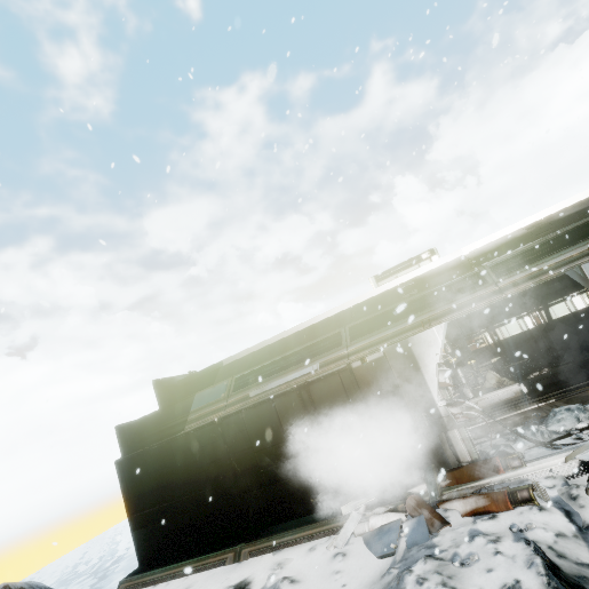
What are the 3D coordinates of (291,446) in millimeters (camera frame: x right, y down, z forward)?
(-56, 3502, 8466)

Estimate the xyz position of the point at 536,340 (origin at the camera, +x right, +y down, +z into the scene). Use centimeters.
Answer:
(944, 181, 1369)

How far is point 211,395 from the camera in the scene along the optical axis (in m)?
10.5

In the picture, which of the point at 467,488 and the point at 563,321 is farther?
the point at 563,321

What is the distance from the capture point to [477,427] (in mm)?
10911

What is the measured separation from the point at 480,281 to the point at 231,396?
29.4 ft

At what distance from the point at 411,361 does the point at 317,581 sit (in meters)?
4.04

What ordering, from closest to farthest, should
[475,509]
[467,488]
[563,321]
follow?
[475,509], [467,488], [563,321]

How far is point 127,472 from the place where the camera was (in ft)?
33.7

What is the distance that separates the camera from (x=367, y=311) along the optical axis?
10.4 metres

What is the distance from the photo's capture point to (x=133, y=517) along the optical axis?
1006cm

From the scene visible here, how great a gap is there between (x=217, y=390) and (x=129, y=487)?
3.36 m

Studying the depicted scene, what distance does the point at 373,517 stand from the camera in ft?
21.7

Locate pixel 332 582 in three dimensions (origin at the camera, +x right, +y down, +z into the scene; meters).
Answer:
(0.60, 4.50, 5.74)

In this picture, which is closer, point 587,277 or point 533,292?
point 587,277

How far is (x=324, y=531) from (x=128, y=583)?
210 inches

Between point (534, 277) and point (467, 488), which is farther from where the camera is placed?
point (534, 277)

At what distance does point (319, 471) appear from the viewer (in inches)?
321

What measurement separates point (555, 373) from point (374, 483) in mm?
8314

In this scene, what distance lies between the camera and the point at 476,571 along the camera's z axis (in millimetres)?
4028

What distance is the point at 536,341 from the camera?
539 inches

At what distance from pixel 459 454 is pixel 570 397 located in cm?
533

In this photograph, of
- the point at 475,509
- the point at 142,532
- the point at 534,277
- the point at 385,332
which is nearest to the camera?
the point at 475,509
